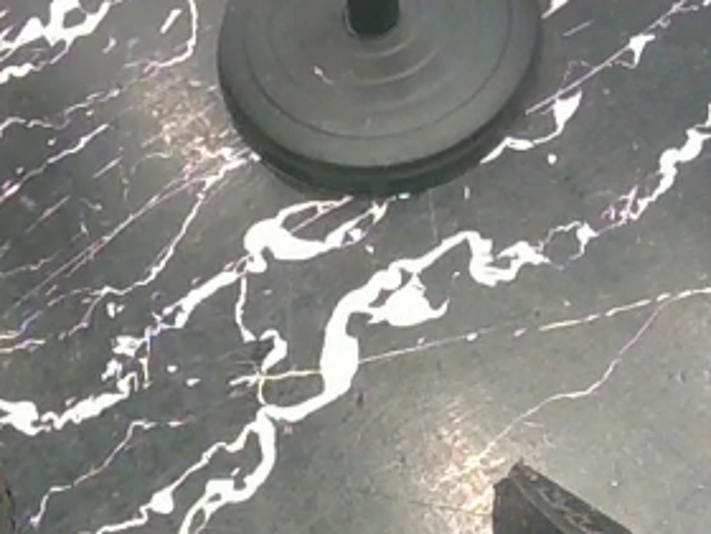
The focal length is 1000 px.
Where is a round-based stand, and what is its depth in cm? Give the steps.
Location: (361, 115)
Edges: (219, 48), (537, 48)
Apparent size = 537 - 219 = 318 px
True size ≈ 10.6 cm
Depth = focal length × true size / apparent size = 1000 × 10.6 / 318 = 33.3 cm
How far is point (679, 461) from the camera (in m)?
0.287
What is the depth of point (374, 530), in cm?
29.6
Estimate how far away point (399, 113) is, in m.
0.318
